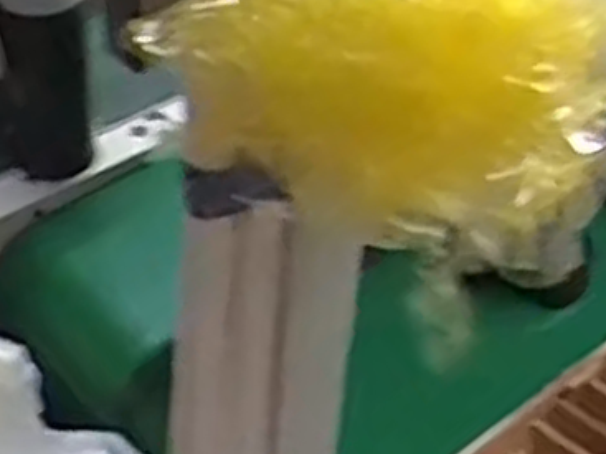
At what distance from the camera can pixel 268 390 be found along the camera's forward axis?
524mm

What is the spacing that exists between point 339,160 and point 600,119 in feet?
0.26

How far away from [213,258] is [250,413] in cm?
10.2

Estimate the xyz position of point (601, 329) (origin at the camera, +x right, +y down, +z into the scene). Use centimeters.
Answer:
(27.9, 9.5, 110.8)

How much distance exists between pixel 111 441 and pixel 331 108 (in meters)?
0.43

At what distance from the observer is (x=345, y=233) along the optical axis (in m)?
0.40

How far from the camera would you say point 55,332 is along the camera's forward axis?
1011 mm

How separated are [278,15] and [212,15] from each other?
0.78 inches

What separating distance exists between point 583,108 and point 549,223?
3.6 centimetres

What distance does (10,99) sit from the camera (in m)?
1.03

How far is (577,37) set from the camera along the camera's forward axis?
0.33 meters

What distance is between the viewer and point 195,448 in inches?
21.28

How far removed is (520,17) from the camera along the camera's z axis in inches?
12.94

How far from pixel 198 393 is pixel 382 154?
0.20m

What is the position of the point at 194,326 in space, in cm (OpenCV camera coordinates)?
(-4.5, 4.1, 48.7)

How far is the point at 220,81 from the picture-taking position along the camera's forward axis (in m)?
0.36

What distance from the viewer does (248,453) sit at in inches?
21.86

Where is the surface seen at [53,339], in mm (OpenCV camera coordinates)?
(-212, 96, 1013)
